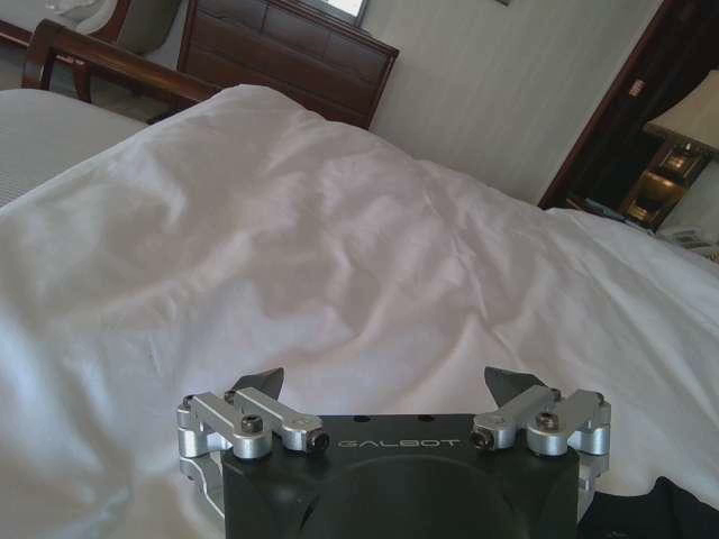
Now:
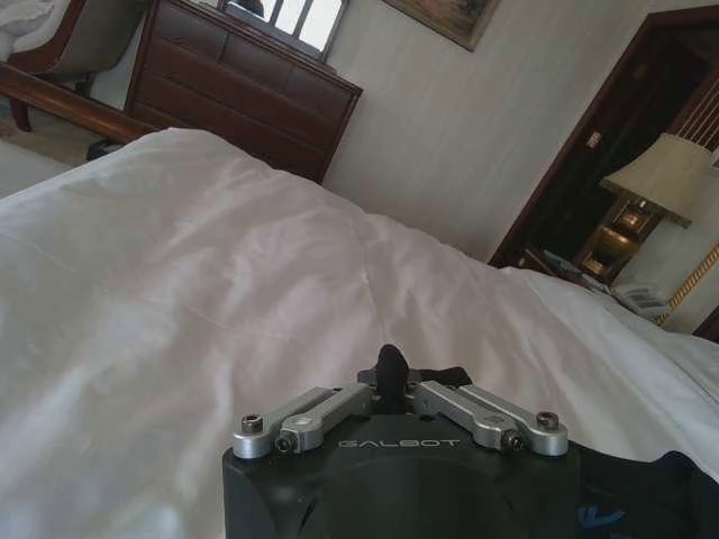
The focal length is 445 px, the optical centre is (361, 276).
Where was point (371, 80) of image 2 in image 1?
[406, 40]
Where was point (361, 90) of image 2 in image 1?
[397, 51]
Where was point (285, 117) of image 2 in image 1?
[325, 83]
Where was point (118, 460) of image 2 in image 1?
[288, 281]
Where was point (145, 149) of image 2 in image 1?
[229, 98]
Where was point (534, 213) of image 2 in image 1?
[574, 168]
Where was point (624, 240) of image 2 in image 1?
[669, 185]
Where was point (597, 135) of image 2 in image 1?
[639, 83]
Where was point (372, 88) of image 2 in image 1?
[408, 48]
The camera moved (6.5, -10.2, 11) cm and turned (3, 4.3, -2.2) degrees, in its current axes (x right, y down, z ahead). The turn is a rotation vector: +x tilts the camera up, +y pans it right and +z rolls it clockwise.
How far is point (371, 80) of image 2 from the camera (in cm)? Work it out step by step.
In image 1: (406, 40)
Lens distortion: small
With the camera's turn undone = (406, 40) rotated by (-3, -4.3, 2.2) degrees = (380, 71)
Disparity in x = 380 − 371 = 9 px, too small to triangulate
Depth ≈ 293.0 cm
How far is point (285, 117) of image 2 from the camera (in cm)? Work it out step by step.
In image 1: (325, 83)
Lens distortion: small
With the camera's turn undone = (325, 83) rotated by (-3, -4.3, 2.2) degrees = (299, 107)
Disparity in x = 299 − 285 = 14 px
Pixels from centre = 299 − 361 = -62 px
Depth = (focal length × move right − pixels from centre × move ahead) / disparity = (445 × 6.5 − (-62) × 11) / 14 = (2892.5 − (-682)) / 14 = 3574.5 / 14 = 255.3 cm
